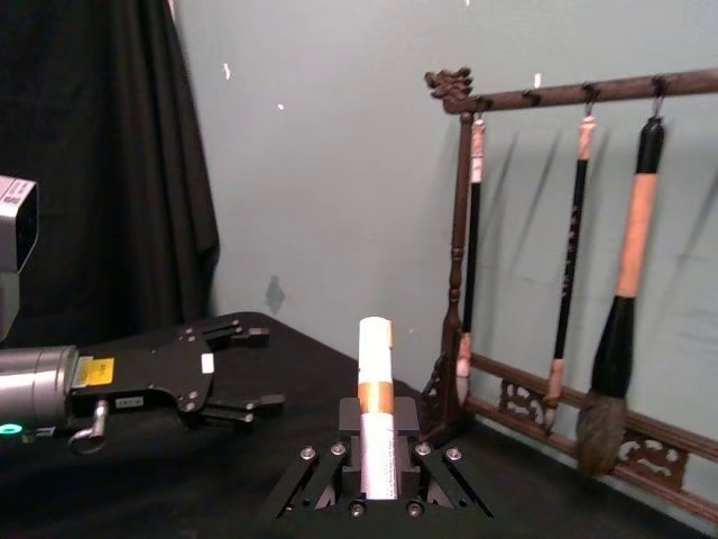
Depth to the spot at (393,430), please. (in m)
approx. 0.151 m

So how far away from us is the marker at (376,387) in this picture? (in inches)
approx. 6.3 in

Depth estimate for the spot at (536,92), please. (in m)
approx. 0.328 m

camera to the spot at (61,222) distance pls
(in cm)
approx. 77.3 cm

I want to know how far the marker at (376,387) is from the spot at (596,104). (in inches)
approx. 12.8 in

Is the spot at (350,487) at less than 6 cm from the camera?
no

